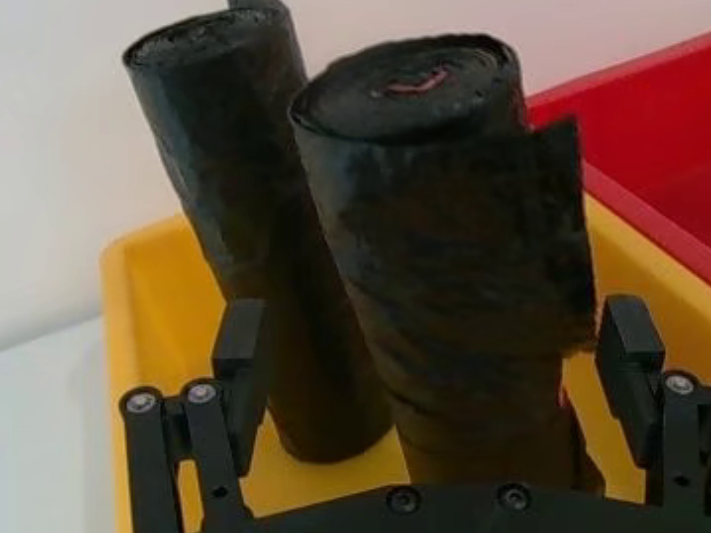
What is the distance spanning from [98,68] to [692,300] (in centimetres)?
27.9

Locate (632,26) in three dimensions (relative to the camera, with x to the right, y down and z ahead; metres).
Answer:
(0.165, -0.142, 0.447)

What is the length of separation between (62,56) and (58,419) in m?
0.16

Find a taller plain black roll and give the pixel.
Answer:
[242, 209]

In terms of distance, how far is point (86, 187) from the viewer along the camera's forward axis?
401mm

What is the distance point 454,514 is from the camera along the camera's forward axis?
4.45 inches

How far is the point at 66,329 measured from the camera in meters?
0.42

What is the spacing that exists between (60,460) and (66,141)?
5.85 inches

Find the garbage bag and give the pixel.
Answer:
(448, 286)

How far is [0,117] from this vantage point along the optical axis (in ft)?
1.21

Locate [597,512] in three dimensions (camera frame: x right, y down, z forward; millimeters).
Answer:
(35, 36, 111)

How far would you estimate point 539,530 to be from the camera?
0.11m

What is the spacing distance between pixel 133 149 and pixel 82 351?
104 mm

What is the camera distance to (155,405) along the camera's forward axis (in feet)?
0.49

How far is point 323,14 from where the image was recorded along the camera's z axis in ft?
1.25

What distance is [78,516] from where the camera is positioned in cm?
31.4
